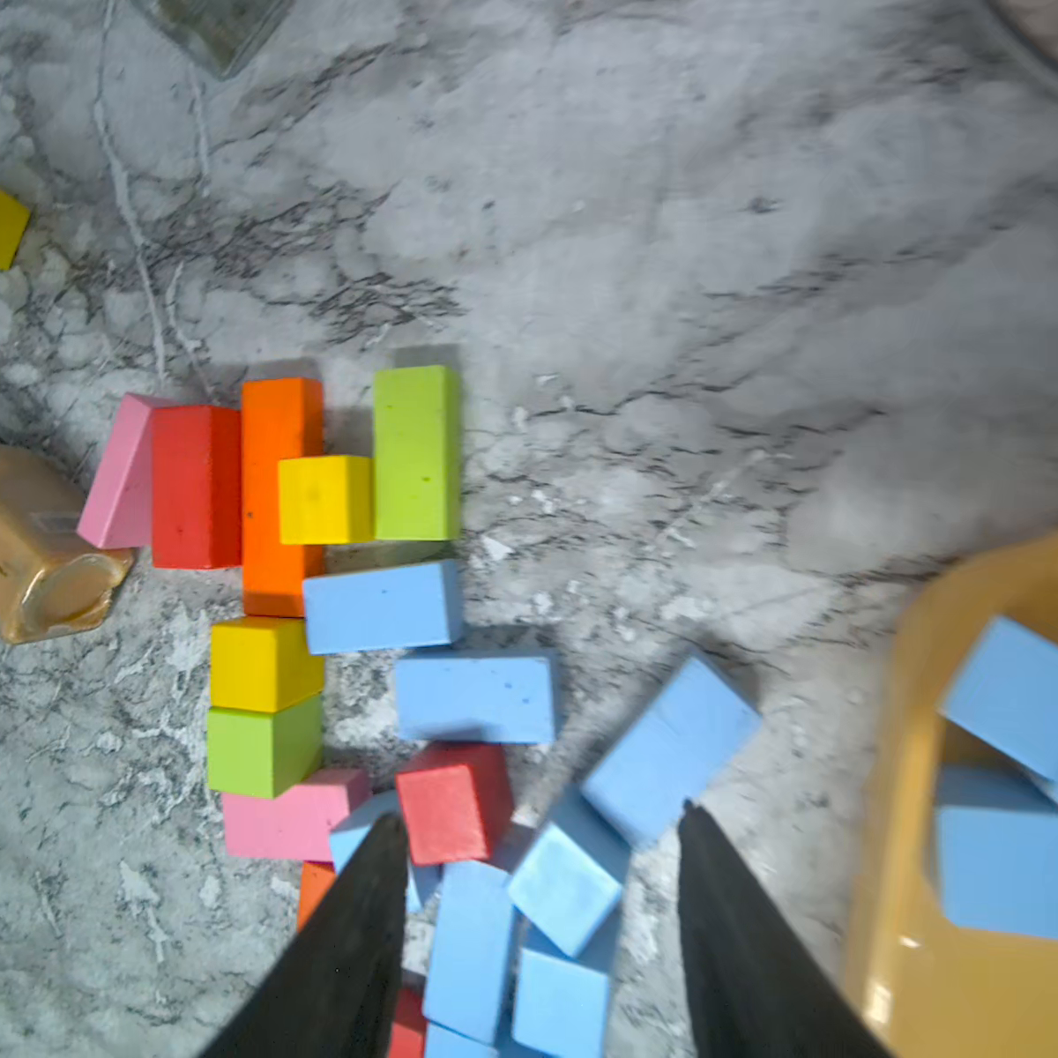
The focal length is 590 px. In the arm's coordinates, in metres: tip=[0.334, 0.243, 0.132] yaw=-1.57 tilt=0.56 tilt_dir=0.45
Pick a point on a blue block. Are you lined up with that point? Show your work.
Blue block: at (697, 725)
Where the gripper would land: (638, 678)
Offset right in the picture ≈ 0.021 m
Offset up in the picture ≈ -0.010 m
Picture right, in the arm's axes = (cos(yaw), sin(yaw)) = (cos(-1.57), sin(-1.57)) = (0.001, -1.000)
Picture up, in the arm's axes = (-sin(yaw), cos(yaw)) = (1.000, 0.001)
Move = offset right × picture right + offset up × picture up = 0.021 × (0.001, -1.000) + (-0.010) × (1.000, 0.001) = (-0.010, -0.021) m
Target = tip + move = (0.334, 0.243) + (-0.010, -0.021) = (0.324, 0.222) m
Length of the move = √((-0.010)² + (-0.021)²) = 0.023 m
Lined up (within 0.02 m)? 0.023 ≥ 0.02, so no
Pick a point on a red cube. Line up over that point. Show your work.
Red cube: at (450, 784)
Where the gripper would land: (638, 678)
Offset right in the picture ≈ -0.060 m
Offset up in the picture ≈ -0.032 m
Picture right, in the arm's axes = (cos(yaw), sin(yaw)) = (cos(-1.57), sin(-1.57)) = (0.001, -1.000)
Picture up, in the arm's axes = (-sin(yaw), cos(yaw)) = (1.000, 0.001)
Move = offset right × picture right + offset up × picture up = -0.060 × (0.001, -1.000) + (-0.032) × (1.000, 0.001) = (-0.032, 0.060) m
Target = tip + move = (0.334, 0.243) + (-0.032, 0.060) = (0.302, 0.303) m
Length of the move = √((-0.032)² + 0.060²) = 0.068 m
Lined up already (within 0.02 m)? 0.068 ≥ 0.02, so no
